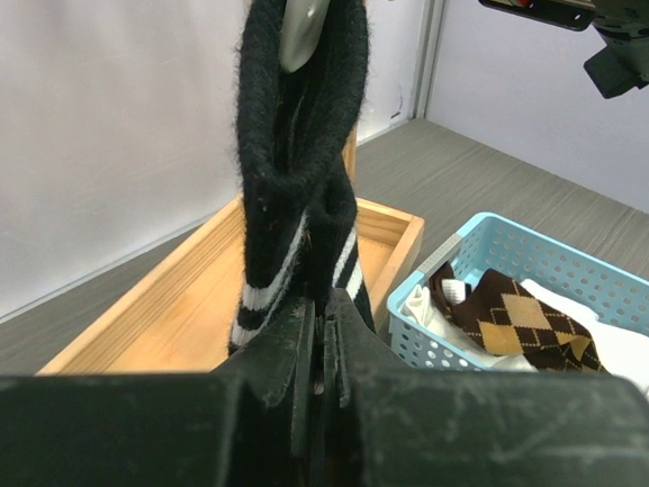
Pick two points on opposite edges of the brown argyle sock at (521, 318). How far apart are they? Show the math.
Actual size ≈ 6.6 cm
Edges: (497, 354), (535, 298)
Size in pixels = √((535 - 497)² + (354 - 298)²) = 68 px
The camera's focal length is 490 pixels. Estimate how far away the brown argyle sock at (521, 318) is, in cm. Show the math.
Depth = focal length × actual size / size in pixels = 490 × 6.6 / 68 = 47.6 cm
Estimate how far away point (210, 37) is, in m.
0.580
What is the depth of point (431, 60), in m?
0.900
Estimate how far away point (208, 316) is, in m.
0.537
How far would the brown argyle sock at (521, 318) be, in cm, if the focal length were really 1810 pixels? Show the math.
Depth = focal length × actual size / size in pixels = 1810 × 6.6 / 68 = 175.7 cm
